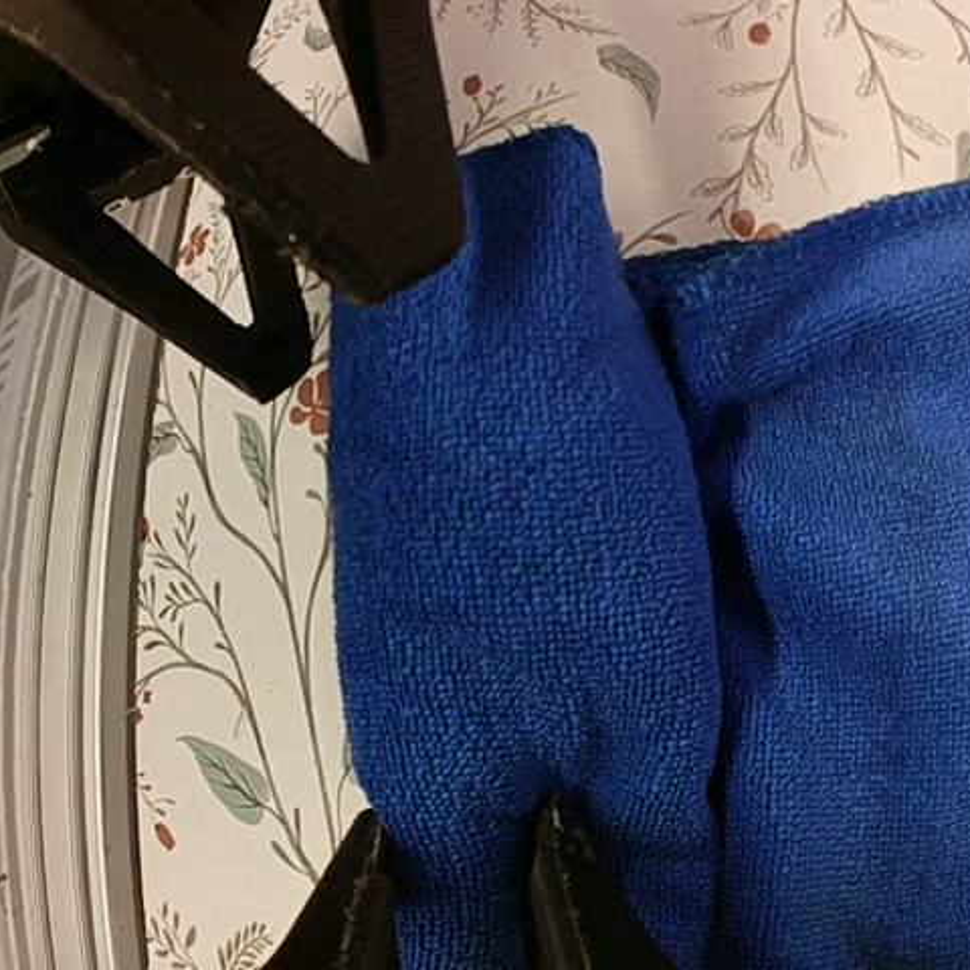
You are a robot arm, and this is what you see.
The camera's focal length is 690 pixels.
Question: Sighting down the gripper, is the blue towel at (835, 526) within 4 cm of that line? Write 1 for yes and 0 for no.
Answer: 0

Question: I need the approach-axis distance from the fingertips to the blue towel at (835, 526). In centimetres, please.
Answer: 1.5 cm

